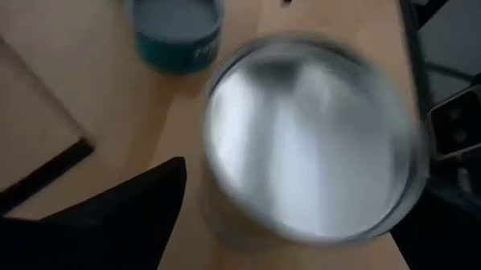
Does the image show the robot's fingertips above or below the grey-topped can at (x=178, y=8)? below
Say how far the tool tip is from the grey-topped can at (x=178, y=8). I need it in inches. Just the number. 6.0
